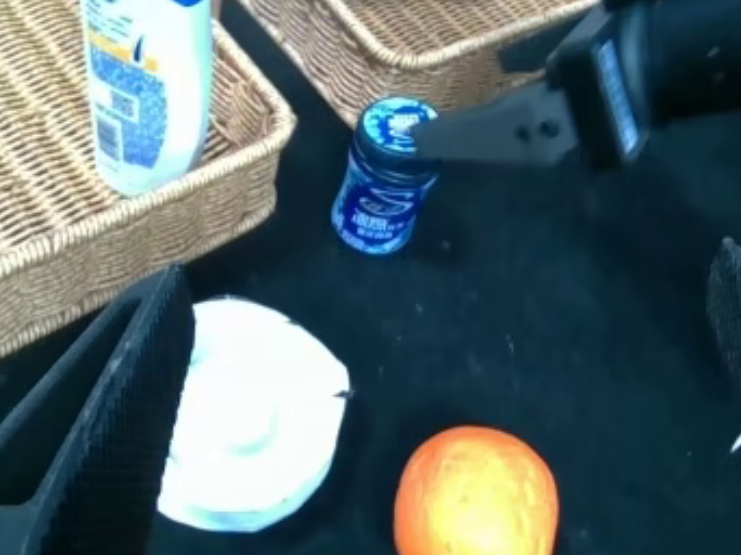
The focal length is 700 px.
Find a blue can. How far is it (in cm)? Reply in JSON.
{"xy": [388, 178], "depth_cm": 35.9}
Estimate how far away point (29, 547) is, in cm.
7.1
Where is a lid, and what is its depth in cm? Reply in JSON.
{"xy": [252, 417], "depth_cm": 32.3}
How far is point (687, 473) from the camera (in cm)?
38.9
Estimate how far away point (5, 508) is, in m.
0.075
